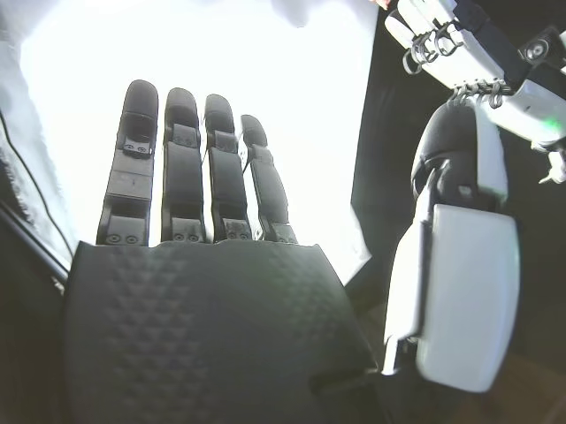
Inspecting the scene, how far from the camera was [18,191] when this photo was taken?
0.447m
